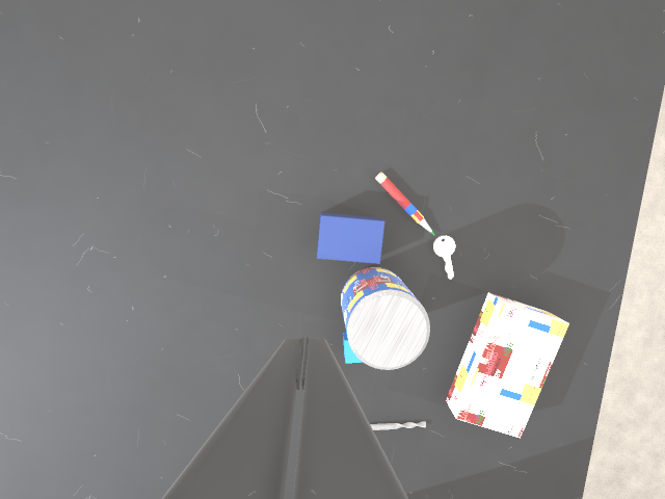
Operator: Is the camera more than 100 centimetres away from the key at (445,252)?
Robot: No
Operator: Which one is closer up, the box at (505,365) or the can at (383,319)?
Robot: In the comparison between the box at (505,365) and the can at (383,319), the closer to the camera is the can.
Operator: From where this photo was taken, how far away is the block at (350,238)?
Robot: The camera is separated from the block at (350,238) by 44.1 centimetres.
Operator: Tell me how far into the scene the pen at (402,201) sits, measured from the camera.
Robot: The pen at (402,201) appears at a camera distance of 46.3 centimetres.
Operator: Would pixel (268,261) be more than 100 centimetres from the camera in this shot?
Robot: No
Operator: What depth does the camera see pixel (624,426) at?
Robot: The camera sees pixel (624,426) at a depth of 141.8 centimetres.
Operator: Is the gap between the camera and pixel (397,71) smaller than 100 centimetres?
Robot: Yes
